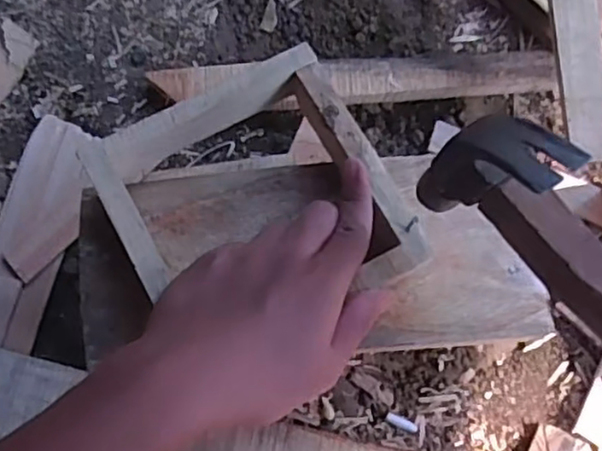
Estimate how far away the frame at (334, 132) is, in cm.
38.0
